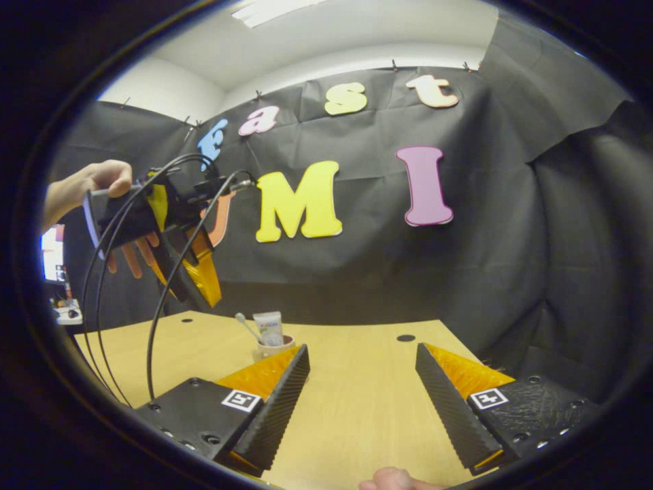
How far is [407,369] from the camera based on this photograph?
1.212 feet

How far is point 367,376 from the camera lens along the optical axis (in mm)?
367

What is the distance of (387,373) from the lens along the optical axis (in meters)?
0.36

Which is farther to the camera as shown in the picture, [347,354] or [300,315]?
[300,315]

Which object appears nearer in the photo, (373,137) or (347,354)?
(347,354)

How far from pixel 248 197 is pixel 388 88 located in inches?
33.41

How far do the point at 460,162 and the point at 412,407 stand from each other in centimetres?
77.8

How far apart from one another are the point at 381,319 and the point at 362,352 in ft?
0.71

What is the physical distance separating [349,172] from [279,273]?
18.90 inches

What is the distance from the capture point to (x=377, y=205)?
0.68m

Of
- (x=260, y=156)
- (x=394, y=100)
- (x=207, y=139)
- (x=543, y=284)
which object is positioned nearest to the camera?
(x=543, y=284)

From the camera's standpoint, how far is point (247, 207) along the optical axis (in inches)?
34.84

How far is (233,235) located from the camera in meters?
0.89

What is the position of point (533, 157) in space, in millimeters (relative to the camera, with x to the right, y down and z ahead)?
(693, -368, 430)

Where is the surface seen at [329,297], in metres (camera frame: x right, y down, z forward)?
(0.007, 0.205, 0.732)

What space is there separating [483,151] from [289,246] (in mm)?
811

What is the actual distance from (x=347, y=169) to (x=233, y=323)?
80.6cm

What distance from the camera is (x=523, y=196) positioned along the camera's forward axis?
18.94 inches

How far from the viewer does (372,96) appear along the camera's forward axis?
2.465 ft

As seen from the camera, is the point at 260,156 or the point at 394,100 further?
the point at 260,156

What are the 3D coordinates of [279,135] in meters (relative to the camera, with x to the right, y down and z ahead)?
(-0.243, -0.571, 0.883)

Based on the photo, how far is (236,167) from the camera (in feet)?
3.10

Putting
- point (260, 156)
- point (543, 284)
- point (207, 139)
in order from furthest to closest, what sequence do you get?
point (207, 139)
point (260, 156)
point (543, 284)
